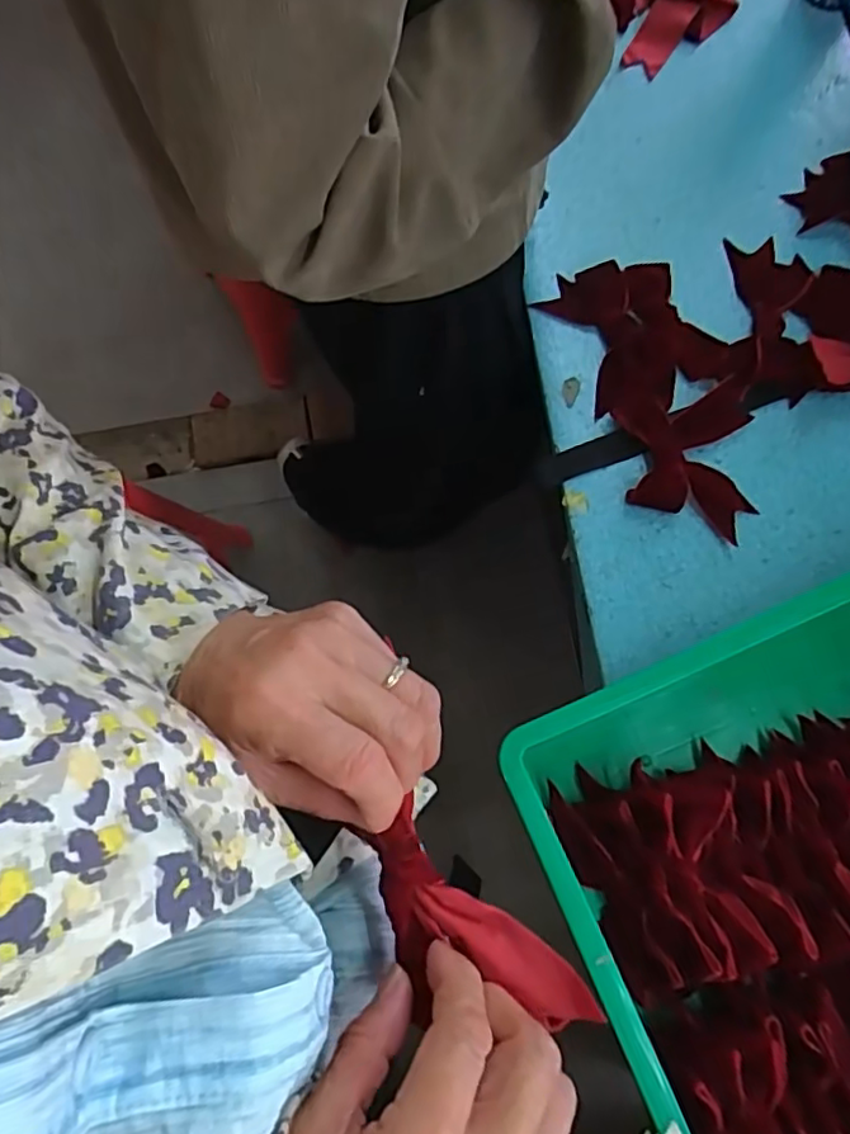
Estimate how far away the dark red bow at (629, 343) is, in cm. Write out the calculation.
Opposite edges: (586, 269), (667, 412)
Actual size ~ 13.9 cm
Apparent size = sqrt((667 - 586)**2 + (412 - 269)**2) = 164 px
Focal length ~ 710 px
Depth = focal length * actual size / apparent size = 710 * 13.9 / 164 = 60.2 cm
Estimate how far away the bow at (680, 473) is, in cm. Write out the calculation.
Opposite edges: (732, 379), (732, 544)
Actual size ~ 13.1 cm
Apparent size = 544 - 379 = 165 px
Depth = focal length * actual size / apparent size = 710 * 13.1 / 165 = 56.4 cm
